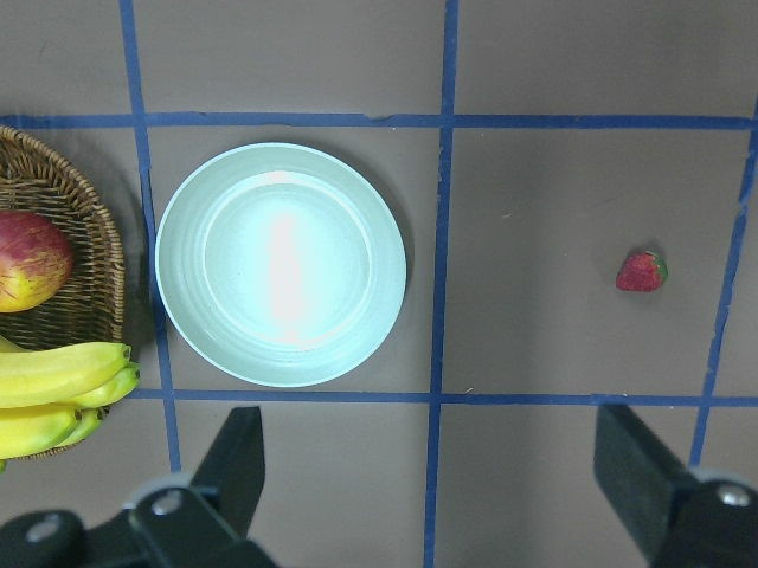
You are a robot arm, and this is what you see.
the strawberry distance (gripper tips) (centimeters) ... 33
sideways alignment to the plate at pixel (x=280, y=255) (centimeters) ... left: 11
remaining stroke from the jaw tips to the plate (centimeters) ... 30
